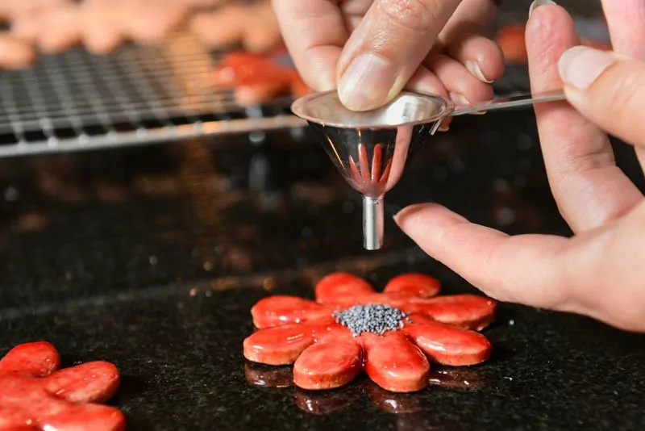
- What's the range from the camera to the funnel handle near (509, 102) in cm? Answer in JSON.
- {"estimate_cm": 32}
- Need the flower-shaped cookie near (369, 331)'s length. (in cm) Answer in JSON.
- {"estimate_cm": 6}
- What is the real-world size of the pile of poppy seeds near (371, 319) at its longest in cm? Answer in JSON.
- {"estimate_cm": 2}
